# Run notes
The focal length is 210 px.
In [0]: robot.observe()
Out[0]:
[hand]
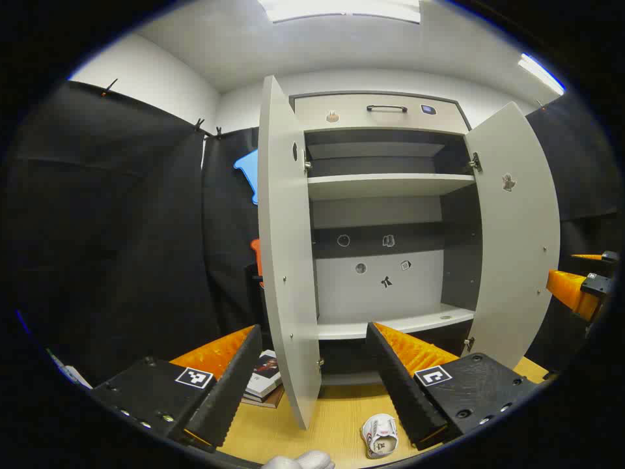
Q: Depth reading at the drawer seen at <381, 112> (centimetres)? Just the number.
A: 45
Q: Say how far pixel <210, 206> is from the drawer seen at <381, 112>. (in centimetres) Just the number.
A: 85
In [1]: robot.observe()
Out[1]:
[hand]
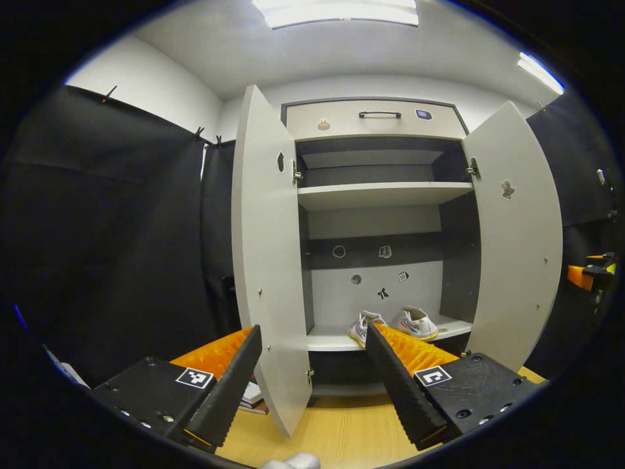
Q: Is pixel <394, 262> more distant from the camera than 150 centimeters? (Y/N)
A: N.
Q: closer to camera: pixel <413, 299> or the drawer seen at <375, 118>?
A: drawer seen at <375, 118>
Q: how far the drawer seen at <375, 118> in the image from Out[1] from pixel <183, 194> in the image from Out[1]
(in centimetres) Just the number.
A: 85
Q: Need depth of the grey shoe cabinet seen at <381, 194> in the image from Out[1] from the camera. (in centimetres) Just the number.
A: 51
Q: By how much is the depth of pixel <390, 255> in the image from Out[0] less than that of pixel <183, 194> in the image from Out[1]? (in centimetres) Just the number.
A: 14
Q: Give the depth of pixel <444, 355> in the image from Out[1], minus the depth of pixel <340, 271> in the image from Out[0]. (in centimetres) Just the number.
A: -60
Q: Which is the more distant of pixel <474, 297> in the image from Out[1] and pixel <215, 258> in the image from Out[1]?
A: pixel <215, 258> in the image from Out[1]
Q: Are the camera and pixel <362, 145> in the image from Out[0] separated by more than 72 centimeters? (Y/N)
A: N.
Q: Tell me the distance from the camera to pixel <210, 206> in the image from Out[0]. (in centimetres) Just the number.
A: 91
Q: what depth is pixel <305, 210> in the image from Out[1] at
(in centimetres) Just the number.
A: 66
